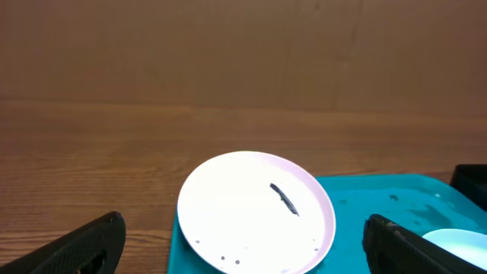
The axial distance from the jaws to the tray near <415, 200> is 21.2 cm.
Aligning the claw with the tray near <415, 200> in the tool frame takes 25.1 cm right and 16.9 cm down.
